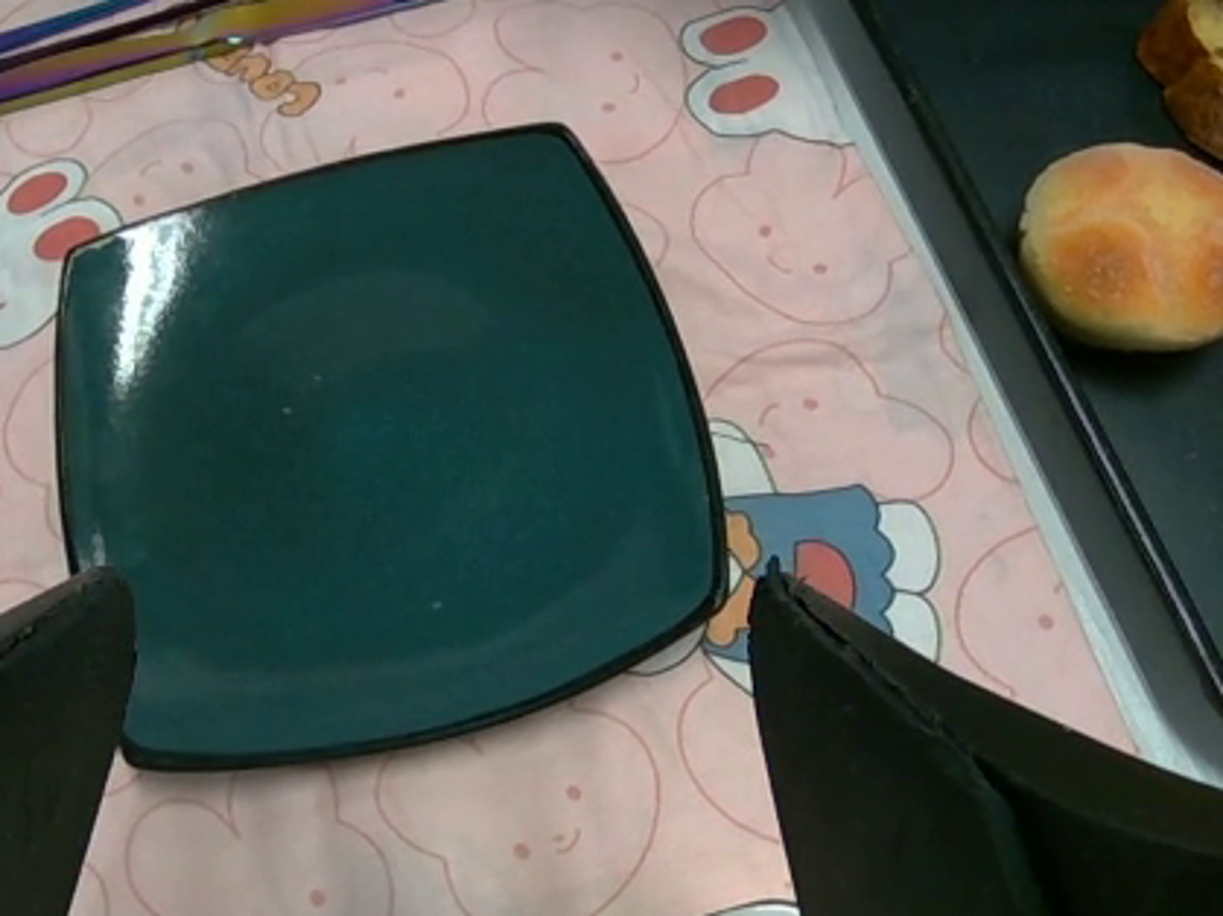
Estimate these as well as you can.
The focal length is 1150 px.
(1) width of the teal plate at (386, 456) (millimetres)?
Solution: Approx. 186 mm
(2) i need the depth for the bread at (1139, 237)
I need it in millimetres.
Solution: Approx. 315 mm
